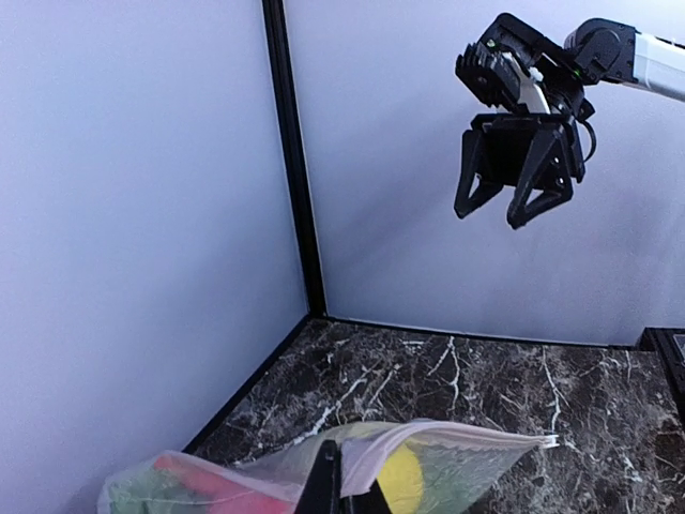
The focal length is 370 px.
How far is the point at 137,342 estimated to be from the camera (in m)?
0.420

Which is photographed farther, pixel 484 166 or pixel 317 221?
pixel 317 221

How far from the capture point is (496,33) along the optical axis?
11.41 inches

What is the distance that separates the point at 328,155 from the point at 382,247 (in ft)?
0.697

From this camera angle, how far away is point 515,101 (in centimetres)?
24.4

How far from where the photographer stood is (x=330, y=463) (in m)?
0.077

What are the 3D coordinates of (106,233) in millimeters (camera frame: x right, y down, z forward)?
(-268, -29, 377)

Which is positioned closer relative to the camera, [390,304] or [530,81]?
[530,81]

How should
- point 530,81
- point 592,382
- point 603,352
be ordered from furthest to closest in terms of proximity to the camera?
point 603,352 → point 592,382 → point 530,81

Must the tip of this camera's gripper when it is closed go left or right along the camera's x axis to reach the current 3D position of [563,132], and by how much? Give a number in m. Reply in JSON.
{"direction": "right", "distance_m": 0.176}

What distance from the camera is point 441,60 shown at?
0.542 meters

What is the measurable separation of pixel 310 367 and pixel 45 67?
596mm

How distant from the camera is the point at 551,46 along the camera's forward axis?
27.1cm

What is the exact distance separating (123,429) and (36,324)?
185 millimetres

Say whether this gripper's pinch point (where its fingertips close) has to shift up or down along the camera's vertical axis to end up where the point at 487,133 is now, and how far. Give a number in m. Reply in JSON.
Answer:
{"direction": "up", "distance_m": 0.163}

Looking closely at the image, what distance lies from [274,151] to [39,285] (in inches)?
19.15

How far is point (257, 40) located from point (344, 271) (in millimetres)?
506

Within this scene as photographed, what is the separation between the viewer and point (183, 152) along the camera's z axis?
47.7 cm

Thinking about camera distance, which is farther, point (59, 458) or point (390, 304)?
point (390, 304)

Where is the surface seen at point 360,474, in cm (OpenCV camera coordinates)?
(0.6, 4.8, 7.2)

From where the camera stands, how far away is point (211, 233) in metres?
0.543

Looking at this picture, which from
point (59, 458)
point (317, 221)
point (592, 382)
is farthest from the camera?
point (317, 221)

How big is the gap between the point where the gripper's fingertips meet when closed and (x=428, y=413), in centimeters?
45.6

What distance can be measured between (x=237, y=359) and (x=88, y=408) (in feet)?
0.946

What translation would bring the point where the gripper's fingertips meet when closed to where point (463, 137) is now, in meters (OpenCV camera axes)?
(0.112, -0.160, 0.204)

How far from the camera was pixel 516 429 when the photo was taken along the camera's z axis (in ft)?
1.403

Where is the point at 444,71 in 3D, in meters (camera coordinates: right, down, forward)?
(0.188, -0.317, 0.548)
